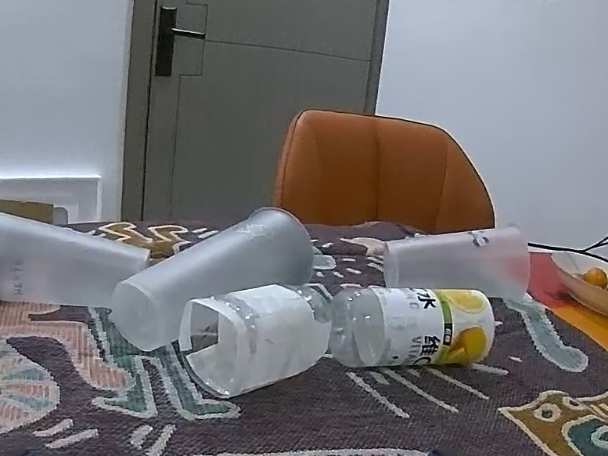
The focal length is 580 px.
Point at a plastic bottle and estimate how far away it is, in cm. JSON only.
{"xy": [242, 340], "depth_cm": 37.3}
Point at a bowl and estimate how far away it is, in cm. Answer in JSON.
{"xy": [563, 266], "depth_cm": 72.2}
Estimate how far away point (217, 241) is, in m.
0.490
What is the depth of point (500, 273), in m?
0.581
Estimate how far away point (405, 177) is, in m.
1.103
